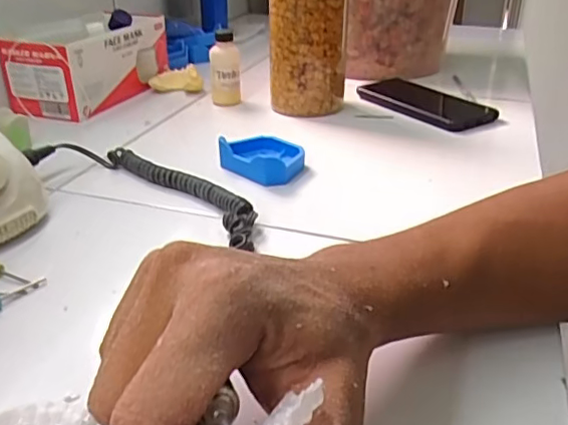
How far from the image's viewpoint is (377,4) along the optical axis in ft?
2.454

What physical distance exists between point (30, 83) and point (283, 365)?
569 millimetres

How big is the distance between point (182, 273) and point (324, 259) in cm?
8.0

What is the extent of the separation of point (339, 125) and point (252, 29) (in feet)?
1.770

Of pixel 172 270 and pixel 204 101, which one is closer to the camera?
pixel 172 270

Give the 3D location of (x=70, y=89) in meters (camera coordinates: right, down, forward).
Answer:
(-0.239, -0.138, 0.628)

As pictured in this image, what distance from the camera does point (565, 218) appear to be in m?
0.307

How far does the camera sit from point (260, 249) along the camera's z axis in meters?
0.406

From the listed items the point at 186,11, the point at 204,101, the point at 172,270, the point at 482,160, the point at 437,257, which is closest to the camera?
the point at 172,270

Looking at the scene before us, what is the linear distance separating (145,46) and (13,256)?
0.417 m

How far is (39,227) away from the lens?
433 mm

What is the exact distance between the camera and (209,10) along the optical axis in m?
1.047

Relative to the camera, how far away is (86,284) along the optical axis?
36.5 centimetres

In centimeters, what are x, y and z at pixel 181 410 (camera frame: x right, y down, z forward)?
(-3.0, 5.8, 16.3)

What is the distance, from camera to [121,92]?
28.78 inches

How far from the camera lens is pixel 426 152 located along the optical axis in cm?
59.2

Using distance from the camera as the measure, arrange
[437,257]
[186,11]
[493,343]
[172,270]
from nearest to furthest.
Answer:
[172,270], [437,257], [493,343], [186,11]

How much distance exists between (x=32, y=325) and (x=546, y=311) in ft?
0.968

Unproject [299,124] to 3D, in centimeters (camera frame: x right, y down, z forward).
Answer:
(1.8, -10.0, 64.7)

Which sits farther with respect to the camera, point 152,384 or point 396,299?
point 396,299

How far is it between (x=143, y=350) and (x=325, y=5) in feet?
1.625

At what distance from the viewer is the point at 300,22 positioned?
0.606 m

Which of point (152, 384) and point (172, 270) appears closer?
point (152, 384)
